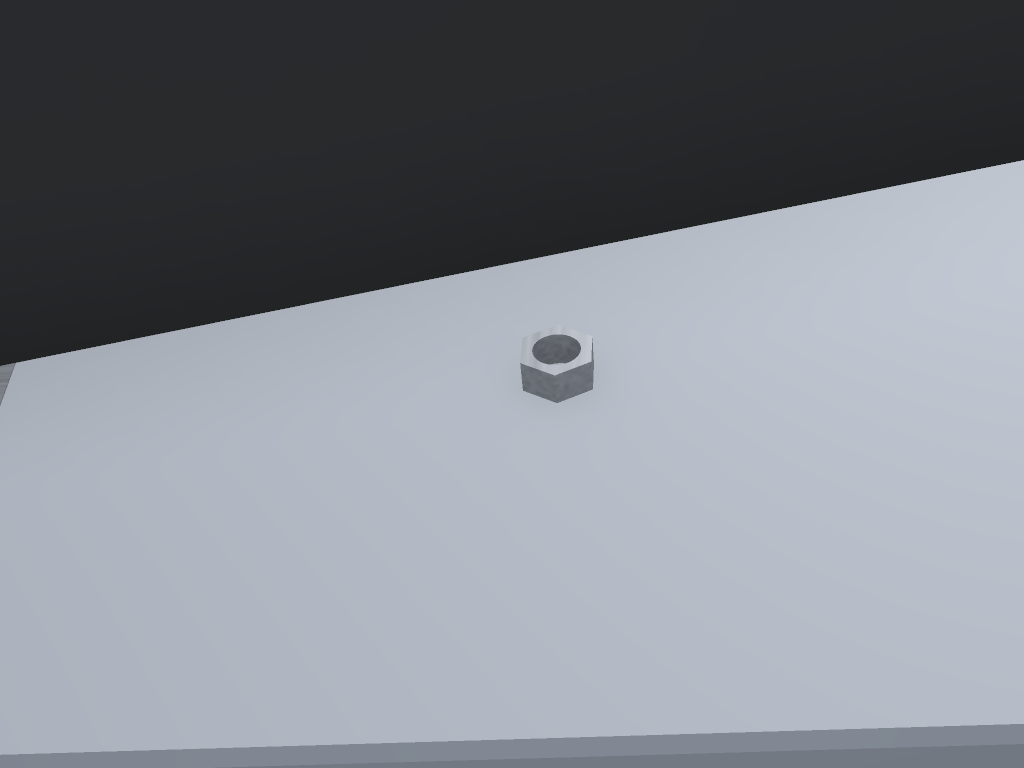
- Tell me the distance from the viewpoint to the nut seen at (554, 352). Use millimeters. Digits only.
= 297
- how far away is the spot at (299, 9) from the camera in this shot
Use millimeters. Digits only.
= 281
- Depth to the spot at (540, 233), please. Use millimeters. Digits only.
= 322
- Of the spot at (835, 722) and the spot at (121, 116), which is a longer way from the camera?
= spot at (121, 116)
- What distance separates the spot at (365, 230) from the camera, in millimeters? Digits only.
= 312
